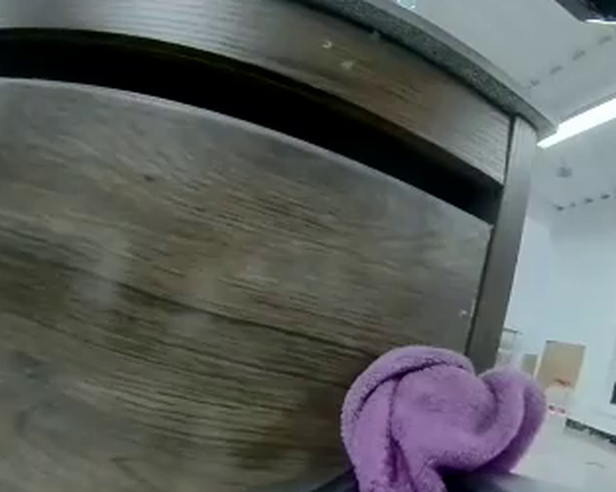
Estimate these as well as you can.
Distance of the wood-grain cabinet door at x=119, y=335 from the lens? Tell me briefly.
10.4 cm, roughly.

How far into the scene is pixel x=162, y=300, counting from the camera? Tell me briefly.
Close to 10.8 cm.

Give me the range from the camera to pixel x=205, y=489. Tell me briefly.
The camera is 9.6 cm from pixel x=205, y=489.

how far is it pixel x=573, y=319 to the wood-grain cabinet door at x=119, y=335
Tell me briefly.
Roughly 427.3 cm in a straight line.

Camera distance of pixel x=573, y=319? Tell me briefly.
I'd say 265.7 cm.

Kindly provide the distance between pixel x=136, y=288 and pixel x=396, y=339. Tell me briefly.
I get 10.3 cm.

